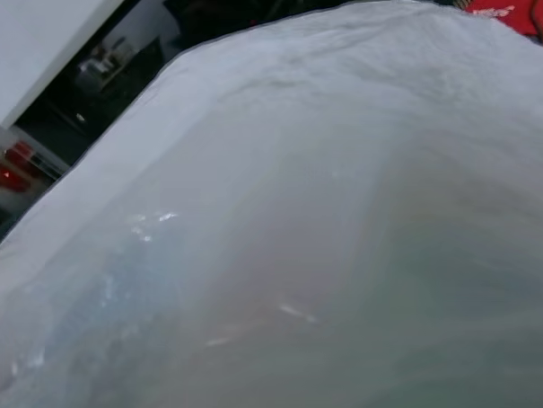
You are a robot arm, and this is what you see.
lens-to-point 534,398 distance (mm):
120
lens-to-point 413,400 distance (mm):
130
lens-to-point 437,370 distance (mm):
133
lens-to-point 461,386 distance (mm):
128
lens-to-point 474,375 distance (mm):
129
